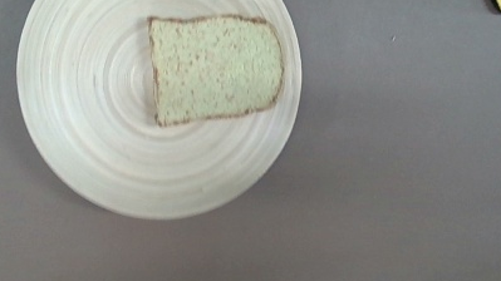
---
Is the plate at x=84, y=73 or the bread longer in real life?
plate

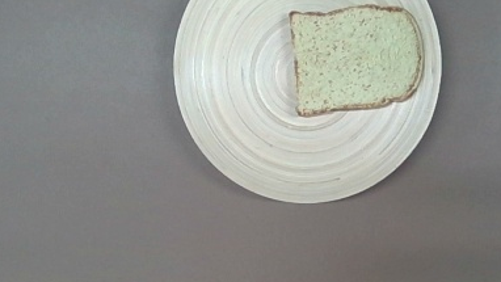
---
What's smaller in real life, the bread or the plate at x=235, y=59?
bread

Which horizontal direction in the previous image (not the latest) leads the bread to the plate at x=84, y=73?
left

